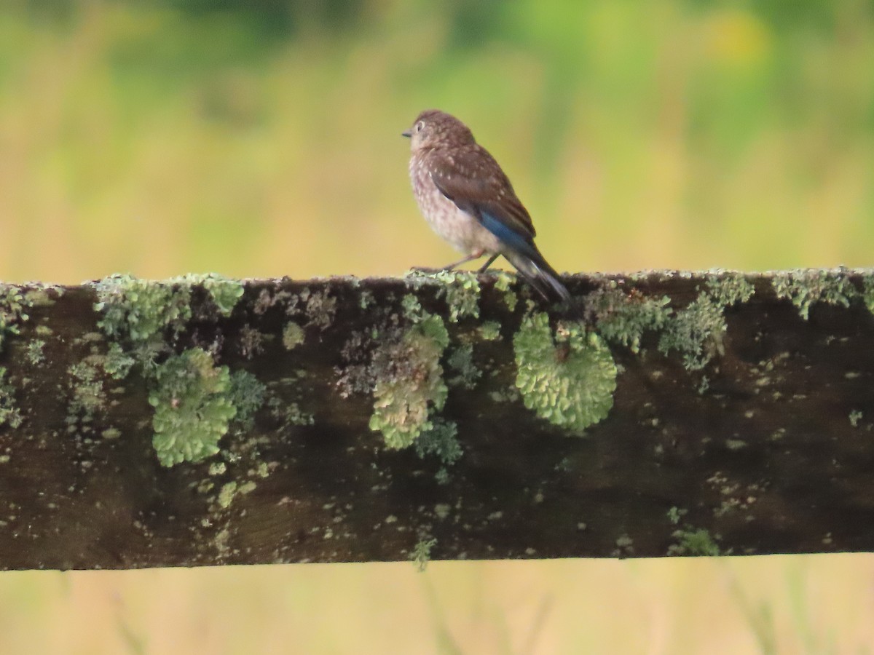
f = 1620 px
The depth of the juvenile eastern bluebird located at (473, 200) minus the depth of the point at (23, 377) comes out to 0.330 m.
The 3D distance between the point at (338, 316) and the juvenile eastern bluebird located at (473, 200) comes to 0.335 m.
In camera coordinates, the point at (338, 316) has a depth of 0.674 m.
Seen from the camera, the point at (406, 291) lies at a depth of 0.679 m.
Along the camera's viewing axis, the point at (242, 399) is 0.677 m out.
